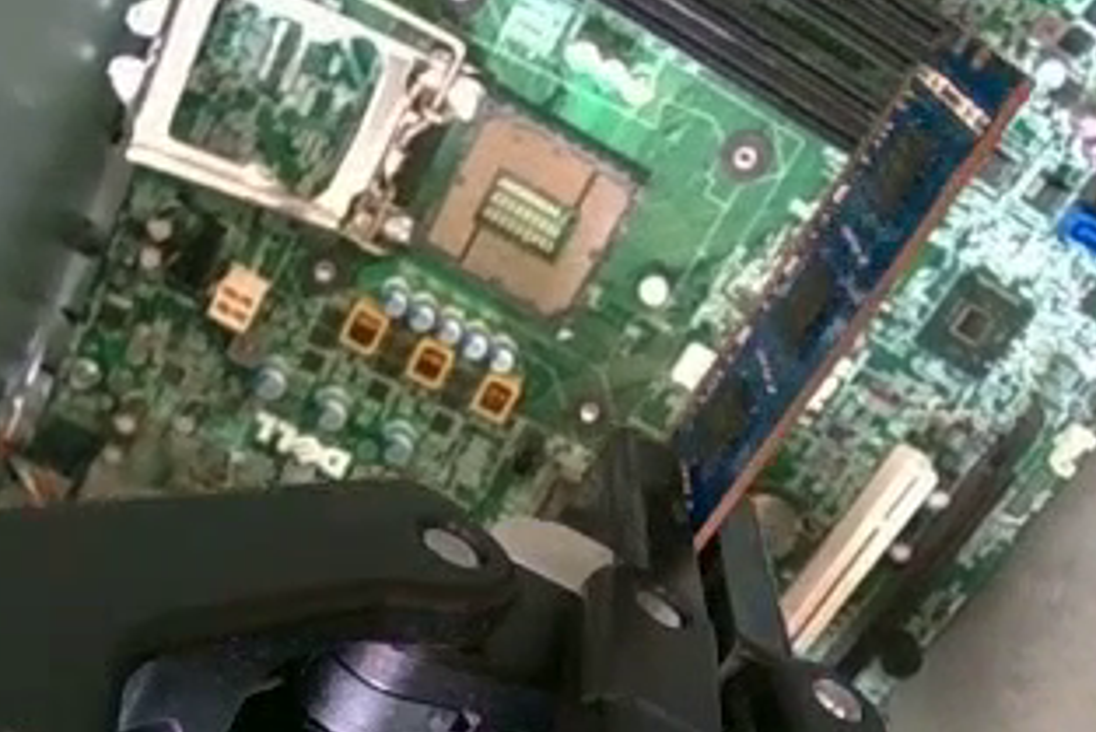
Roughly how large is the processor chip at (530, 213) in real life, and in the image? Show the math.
Physical span ≈ 3.9 cm
Edge pixels: (457, 172), (600, 253)
Span in the image = sqrt((600 - 457)^2 + (253 - 172)^2) = 164 px
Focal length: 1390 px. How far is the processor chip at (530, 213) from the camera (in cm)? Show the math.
Depth = focal length * physical span / span in the image = 1390 * 3.9 / 164 = 33.1 cm
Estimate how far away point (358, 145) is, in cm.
32.2
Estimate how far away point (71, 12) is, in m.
0.255
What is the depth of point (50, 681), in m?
0.077
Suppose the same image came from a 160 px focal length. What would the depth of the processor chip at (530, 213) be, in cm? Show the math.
Depth = focal length * physical span / span in the image = 160 * 3.9 / 164 = 3.8 cm
